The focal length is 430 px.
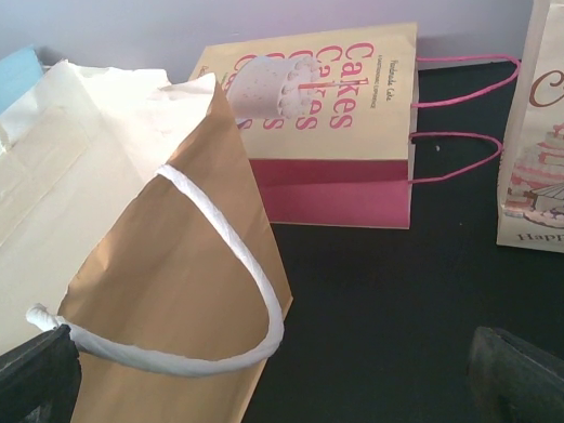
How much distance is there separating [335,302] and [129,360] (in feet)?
1.05

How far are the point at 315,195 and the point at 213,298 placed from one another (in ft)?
0.72

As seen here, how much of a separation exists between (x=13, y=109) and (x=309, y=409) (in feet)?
1.02

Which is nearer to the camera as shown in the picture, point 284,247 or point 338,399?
point 338,399

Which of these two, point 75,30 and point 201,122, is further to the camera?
point 75,30

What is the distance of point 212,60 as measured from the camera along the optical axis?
0.54 meters

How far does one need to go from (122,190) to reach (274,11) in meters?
0.40

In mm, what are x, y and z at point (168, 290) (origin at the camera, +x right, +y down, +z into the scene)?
(-56, 39, 208)

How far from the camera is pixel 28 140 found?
23.7 cm

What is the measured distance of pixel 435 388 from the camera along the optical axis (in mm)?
345

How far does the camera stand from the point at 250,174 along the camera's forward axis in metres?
0.26

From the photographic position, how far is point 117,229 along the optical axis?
0.527ft

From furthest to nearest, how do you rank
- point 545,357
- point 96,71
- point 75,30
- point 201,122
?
point 75,30, point 96,71, point 201,122, point 545,357

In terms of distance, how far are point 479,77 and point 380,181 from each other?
27.1cm

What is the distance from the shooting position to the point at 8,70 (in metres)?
0.67

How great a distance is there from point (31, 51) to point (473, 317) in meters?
0.75

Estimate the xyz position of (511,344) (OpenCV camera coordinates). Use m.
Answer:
(0.044, 0.026, 0.083)

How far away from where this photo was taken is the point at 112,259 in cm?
16.0

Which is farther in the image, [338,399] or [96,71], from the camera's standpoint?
[338,399]

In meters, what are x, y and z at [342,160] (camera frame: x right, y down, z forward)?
(0.054, -0.046, 0.385)

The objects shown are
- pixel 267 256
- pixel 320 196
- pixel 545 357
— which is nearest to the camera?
pixel 545 357

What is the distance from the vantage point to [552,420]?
0.233 ft

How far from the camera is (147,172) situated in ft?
1.07
